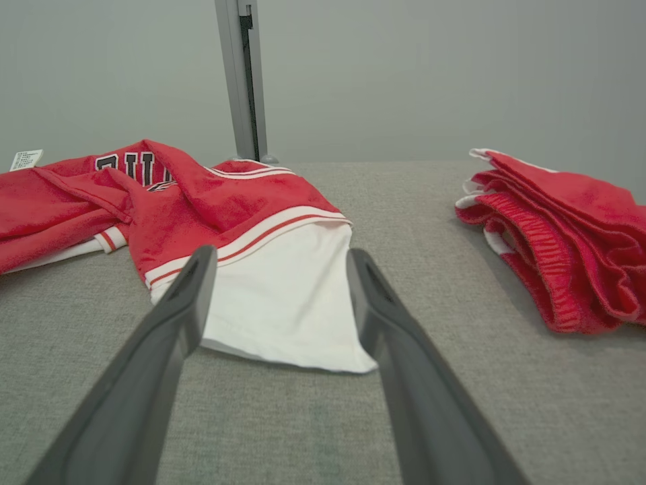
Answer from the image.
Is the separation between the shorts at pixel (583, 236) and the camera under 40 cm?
Yep.

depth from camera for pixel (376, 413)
Its depth is about 15.7 cm.

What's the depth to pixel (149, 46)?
About 53.9 cm.

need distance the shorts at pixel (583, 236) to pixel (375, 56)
That's roughly 49.0 cm.

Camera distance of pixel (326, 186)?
33.0 cm or so.

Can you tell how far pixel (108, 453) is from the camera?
Depth: 4.9 cm.

